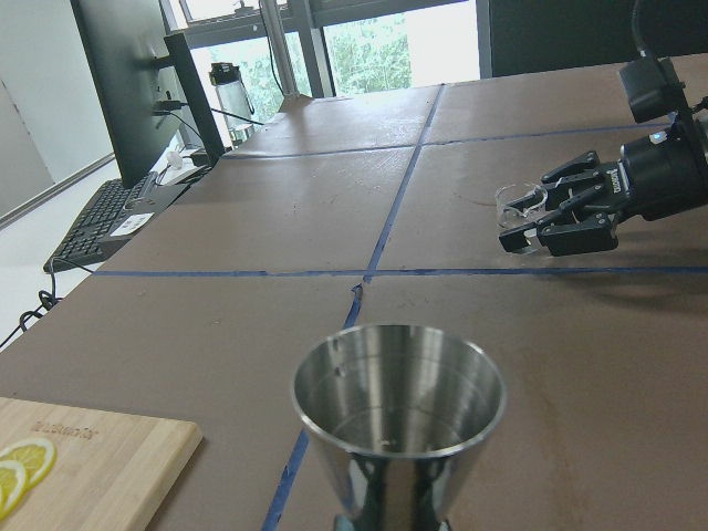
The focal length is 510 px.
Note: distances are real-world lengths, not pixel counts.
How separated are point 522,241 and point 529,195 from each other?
0.051 meters

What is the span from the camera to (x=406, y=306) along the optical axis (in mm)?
518

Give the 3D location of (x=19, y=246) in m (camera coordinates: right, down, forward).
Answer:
(-0.720, -0.048, 1.102)

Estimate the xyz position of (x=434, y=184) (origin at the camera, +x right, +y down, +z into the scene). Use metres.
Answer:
(0.117, -0.124, 0.754)

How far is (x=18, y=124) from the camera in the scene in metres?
1.993

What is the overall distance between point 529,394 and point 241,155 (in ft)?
2.633

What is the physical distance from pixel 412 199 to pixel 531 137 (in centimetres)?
26.4

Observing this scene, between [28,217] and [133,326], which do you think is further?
[28,217]

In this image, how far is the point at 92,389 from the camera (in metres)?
0.498

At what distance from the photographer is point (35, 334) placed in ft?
1.967

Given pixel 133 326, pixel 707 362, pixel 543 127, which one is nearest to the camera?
pixel 707 362

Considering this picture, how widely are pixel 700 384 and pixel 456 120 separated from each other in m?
0.711

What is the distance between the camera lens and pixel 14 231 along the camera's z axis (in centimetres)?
118.5

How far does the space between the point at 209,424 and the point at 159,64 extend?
863mm

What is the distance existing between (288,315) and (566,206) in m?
0.295

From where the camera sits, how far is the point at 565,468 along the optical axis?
1.118ft

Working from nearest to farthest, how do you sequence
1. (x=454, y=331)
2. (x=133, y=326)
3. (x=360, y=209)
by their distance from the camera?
(x=454, y=331), (x=133, y=326), (x=360, y=209)

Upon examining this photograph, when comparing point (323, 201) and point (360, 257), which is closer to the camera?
point (360, 257)

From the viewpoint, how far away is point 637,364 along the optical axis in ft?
1.322

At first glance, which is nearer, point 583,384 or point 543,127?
point 583,384

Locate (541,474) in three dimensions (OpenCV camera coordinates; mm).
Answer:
(124, 136, 340)

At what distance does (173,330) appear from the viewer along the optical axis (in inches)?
22.01

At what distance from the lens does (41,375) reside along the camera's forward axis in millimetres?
532
